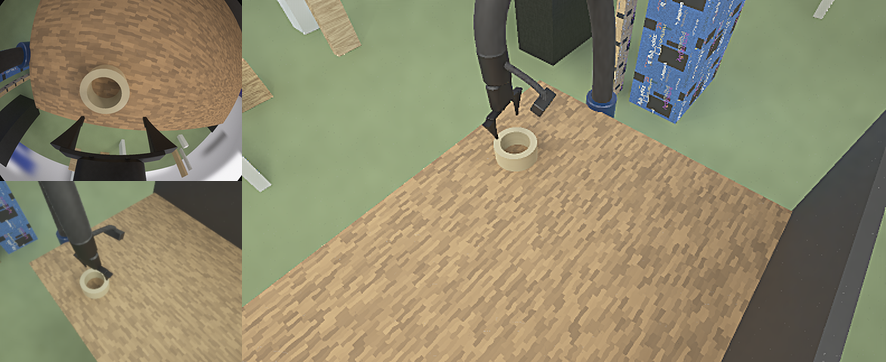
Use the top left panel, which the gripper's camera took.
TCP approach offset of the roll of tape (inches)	3.6
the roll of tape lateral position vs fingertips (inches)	1.5 left
